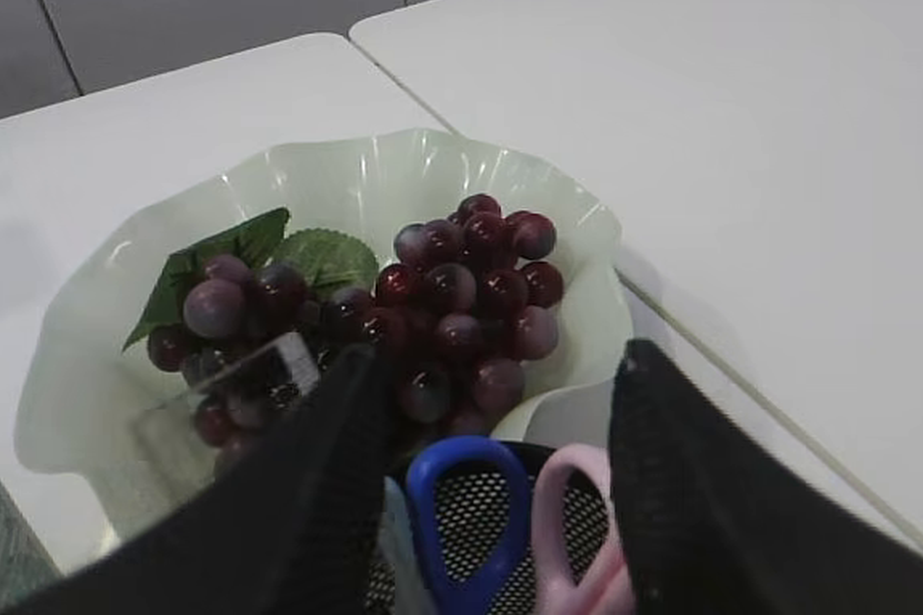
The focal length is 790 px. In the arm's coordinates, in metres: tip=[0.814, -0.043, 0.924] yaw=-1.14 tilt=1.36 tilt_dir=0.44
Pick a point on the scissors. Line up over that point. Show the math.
Scissors: pixel (514, 519)
Where the gripper would land: (500, 577)
Offset right in the image ≈ 0.002 m
Offset up in the image ≈ 0.010 m
Image right, in the arm's axes = (cos(yaw), sin(yaw)) = (cos(-1.14), sin(-1.14)) = (0.418, -0.909)
Image up, in the arm's axes = (-sin(yaw), cos(yaw)) = (0.909, 0.418)
Move = offset right * image right + offset up * image up = 0.002 * (0.418, -0.909) + 0.010 * (0.909, 0.418) = (0.010, 0.002) m
Target = tip + move = (0.814, -0.043) + (0.010, 0.002) = (0.824, -0.041) m
Length of the move = sqrt(0.010^2 + 0.002^2) = 0.010 m
Already lined up (within 0.02 m)? 0.010 < 0.02, so yes
